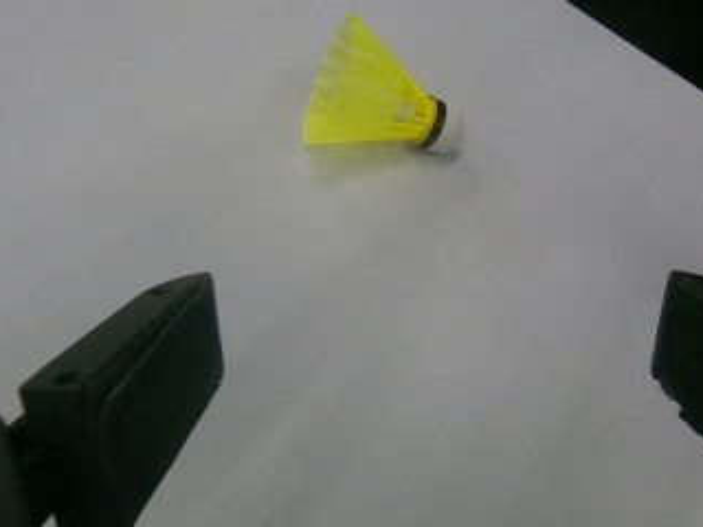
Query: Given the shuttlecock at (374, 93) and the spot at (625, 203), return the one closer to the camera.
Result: shuttlecock at (374, 93)
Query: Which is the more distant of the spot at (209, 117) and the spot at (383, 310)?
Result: spot at (209, 117)
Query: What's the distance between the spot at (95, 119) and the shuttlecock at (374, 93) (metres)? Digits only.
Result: 0.134
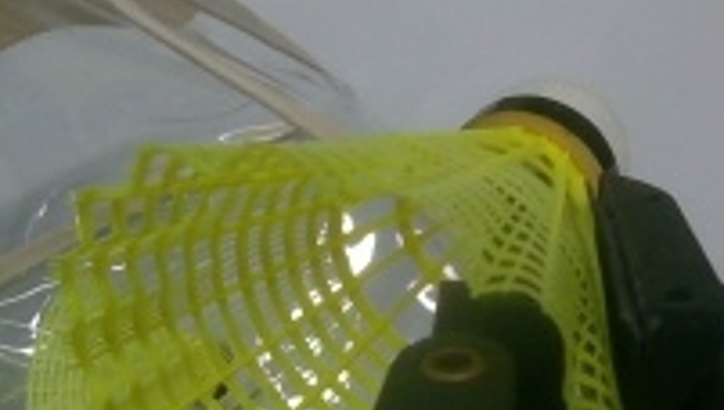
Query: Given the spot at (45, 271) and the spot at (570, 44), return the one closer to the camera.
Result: spot at (45, 271)
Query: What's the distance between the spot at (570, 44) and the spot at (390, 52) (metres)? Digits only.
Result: 0.103
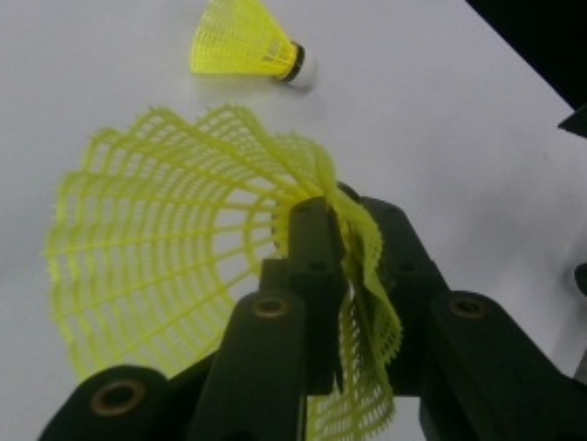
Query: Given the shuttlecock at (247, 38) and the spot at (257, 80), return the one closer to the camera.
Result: shuttlecock at (247, 38)
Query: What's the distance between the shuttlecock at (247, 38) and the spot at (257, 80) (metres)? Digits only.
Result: 0.043
